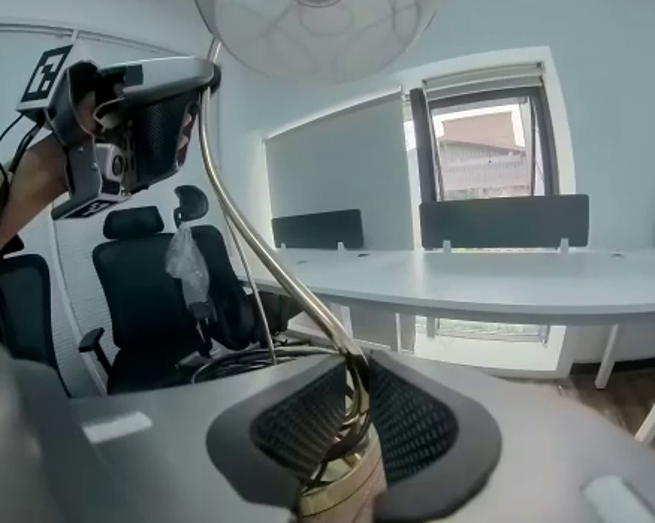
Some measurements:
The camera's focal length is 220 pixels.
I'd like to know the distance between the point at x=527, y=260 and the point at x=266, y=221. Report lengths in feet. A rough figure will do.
Straight line: 7 feet.
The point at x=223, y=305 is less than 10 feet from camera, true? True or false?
true
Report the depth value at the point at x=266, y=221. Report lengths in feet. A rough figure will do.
Depth: 7 feet.
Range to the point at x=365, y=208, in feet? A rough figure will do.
Around 5 feet.
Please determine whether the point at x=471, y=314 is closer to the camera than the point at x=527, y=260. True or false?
true
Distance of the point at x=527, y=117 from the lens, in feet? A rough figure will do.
Its depth is about 3 feet.
